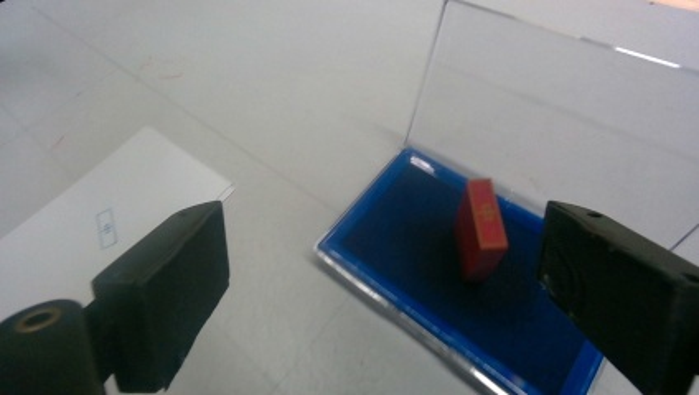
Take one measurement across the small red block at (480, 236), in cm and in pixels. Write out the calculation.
Real span: about 4.3 cm
Edge pixels: (472, 180), (487, 276)
Apparent span = sqrt((487 - 472)^2 + (276 - 180)^2) = 97 px
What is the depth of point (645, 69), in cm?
25.1
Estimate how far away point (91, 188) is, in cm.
25.3
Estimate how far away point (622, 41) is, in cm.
27.3
